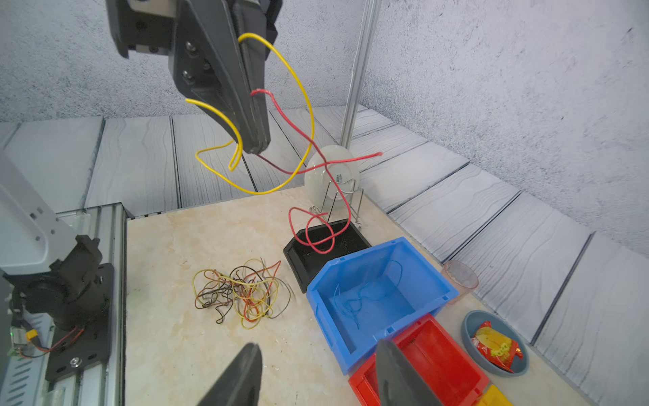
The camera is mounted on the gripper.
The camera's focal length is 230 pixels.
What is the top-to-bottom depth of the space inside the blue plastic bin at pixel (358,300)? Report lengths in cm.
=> ~10.8 cm
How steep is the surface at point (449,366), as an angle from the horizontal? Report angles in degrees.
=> ~86 degrees
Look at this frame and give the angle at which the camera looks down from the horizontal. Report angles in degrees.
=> ~36 degrees
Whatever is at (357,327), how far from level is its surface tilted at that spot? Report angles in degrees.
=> ~1 degree
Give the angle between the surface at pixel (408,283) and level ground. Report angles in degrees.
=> ~85 degrees
